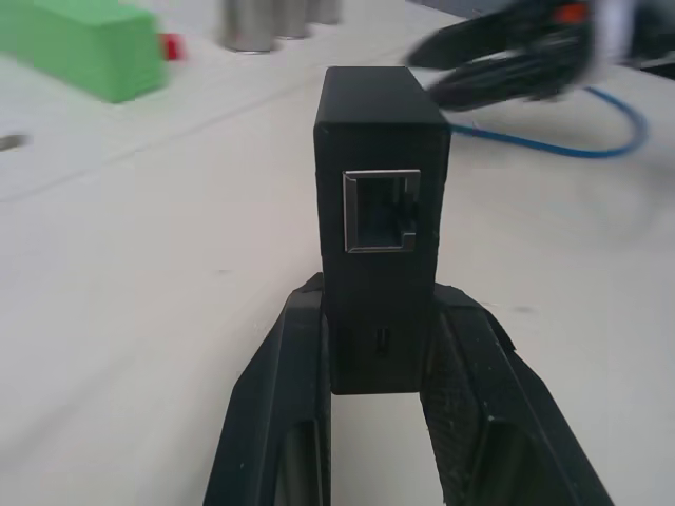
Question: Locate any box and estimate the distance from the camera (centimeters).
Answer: column 383, row 210, 7.1 cm

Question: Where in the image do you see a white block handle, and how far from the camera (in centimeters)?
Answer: Not visible

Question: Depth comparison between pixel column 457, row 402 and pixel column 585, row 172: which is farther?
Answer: pixel column 585, row 172

